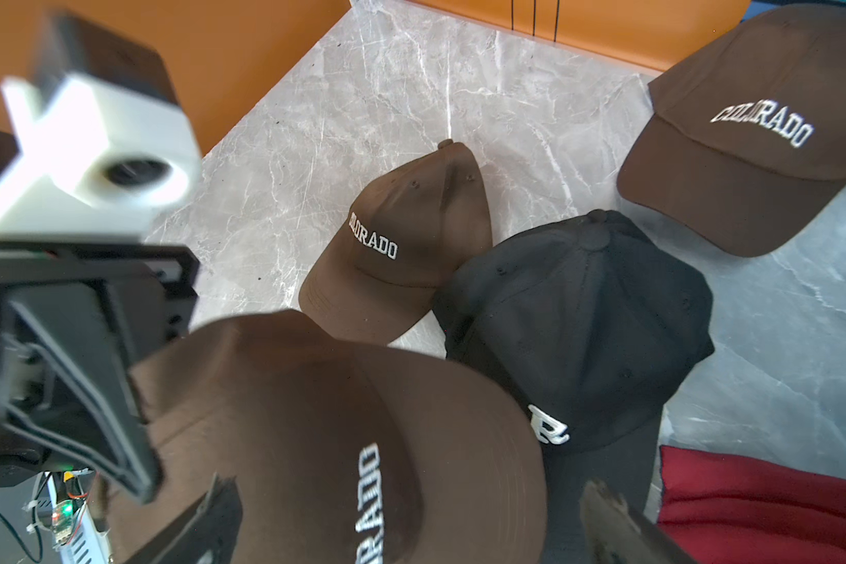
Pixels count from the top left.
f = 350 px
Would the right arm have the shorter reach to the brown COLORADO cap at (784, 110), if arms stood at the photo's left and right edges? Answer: yes
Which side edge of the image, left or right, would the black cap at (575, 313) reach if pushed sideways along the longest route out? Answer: left
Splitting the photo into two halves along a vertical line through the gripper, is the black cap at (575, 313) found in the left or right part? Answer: right
